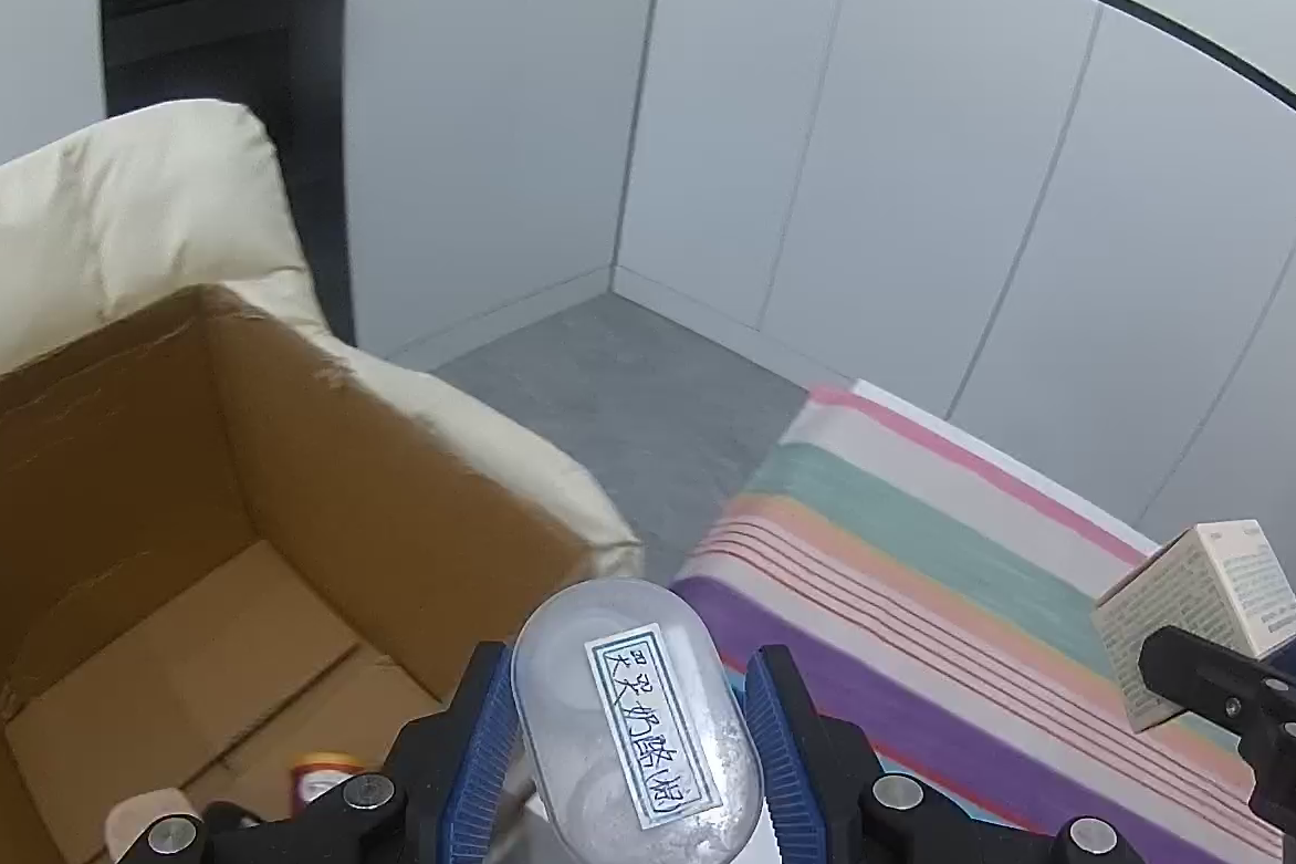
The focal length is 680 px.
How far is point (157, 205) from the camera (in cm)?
41.3
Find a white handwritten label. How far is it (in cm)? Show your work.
Pixel: (665, 769)
Edges: (614, 737), (684, 714)
Apparent size = √((684 - 614)² + (737 - 714)²) = 74 px
Physical size ≈ 1.2 cm
Distance from the camera = focal length · physical size / apparent size = 680 · 1.2 / 74 = 11.0 cm
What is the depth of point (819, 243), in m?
1.307
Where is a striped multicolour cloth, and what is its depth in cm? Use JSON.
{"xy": [929, 580], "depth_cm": 48.5}
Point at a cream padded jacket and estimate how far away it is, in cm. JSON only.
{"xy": [162, 200], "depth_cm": 41.4}
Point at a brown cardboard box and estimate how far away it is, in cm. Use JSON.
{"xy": [174, 554], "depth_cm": 40.5}
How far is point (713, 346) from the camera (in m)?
1.593
